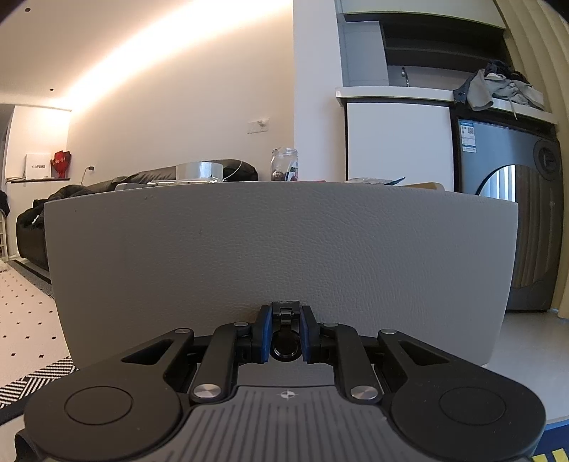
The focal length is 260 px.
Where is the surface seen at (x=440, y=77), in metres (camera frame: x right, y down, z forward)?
(1.040, -1.170, 1.254)

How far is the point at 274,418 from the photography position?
48 mm

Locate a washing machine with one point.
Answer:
(536, 228)

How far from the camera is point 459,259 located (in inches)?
5.41

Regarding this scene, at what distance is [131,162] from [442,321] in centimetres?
293.4

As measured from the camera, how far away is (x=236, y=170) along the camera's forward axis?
1528 millimetres

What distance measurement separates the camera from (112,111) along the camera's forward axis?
2.353 meters

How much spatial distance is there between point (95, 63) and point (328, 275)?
438.5 cm

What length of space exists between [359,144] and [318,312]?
3.480 feet

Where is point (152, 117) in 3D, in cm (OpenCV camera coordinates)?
(-131.8, -134.0, 213.5)

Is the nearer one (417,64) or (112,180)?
(417,64)

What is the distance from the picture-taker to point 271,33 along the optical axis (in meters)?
1.584

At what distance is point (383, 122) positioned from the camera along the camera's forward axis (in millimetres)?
971

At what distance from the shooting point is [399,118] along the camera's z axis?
0.942m

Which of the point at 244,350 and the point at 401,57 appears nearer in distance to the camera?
the point at 244,350

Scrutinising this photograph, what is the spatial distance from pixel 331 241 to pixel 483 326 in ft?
0.442

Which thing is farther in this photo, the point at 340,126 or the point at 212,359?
the point at 340,126

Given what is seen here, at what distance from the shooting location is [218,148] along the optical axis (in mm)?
1934
